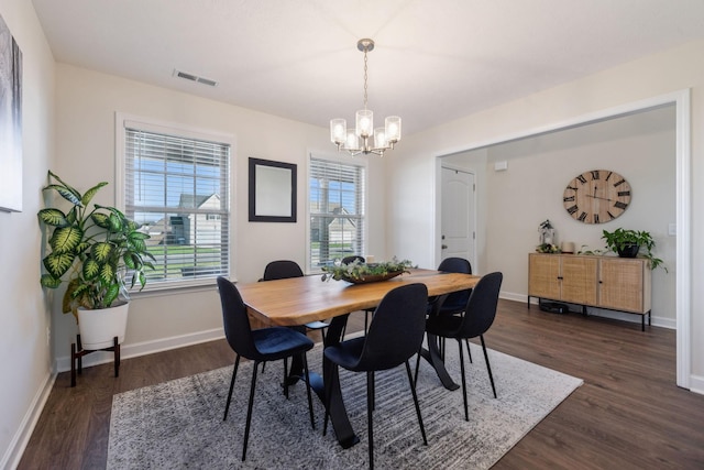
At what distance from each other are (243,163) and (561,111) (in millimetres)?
3395

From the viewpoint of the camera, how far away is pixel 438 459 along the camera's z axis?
1670 millimetres

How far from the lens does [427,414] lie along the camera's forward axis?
6.81 ft

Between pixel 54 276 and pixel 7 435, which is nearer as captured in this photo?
pixel 7 435

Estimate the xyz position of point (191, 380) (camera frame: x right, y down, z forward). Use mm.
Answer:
(-1280, 1161, 2580)

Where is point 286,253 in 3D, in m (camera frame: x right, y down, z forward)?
(-0.84, 0.24, 4.12)

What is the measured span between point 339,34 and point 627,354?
3.83m

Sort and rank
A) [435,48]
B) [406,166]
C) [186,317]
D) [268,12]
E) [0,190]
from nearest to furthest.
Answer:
[0,190], [268,12], [435,48], [186,317], [406,166]

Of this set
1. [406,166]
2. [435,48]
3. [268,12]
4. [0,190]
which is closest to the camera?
[0,190]

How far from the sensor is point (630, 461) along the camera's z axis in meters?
1.66

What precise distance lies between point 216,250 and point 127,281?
866 millimetres

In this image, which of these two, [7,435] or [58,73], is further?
[58,73]

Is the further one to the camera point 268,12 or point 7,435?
point 268,12

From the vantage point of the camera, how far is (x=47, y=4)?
2072 millimetres

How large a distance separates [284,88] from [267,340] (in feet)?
8.08

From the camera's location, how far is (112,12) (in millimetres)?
2152

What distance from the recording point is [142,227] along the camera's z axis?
3.15 meters

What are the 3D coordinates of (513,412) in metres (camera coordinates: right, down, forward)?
(1.05, 1.15, 2.10)

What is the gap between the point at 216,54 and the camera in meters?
2.64

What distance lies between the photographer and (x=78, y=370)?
2.68 meters

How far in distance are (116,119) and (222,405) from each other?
2.71 meters

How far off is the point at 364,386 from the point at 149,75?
3321 millimetres

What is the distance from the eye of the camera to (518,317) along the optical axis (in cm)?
434
